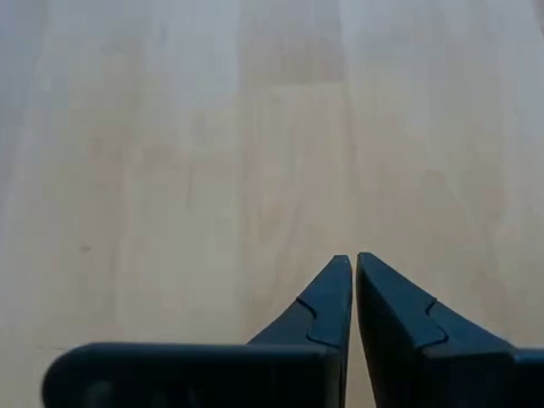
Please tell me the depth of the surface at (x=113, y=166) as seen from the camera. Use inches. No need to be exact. 6 in.
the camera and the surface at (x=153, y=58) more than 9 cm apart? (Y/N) Y.
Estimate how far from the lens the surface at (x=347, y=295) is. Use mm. 77 mm.
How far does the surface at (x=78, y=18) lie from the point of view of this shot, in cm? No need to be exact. 19 cm.
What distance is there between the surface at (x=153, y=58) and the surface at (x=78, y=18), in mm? 47 mm.
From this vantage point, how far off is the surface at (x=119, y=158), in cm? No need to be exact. 16 cm.
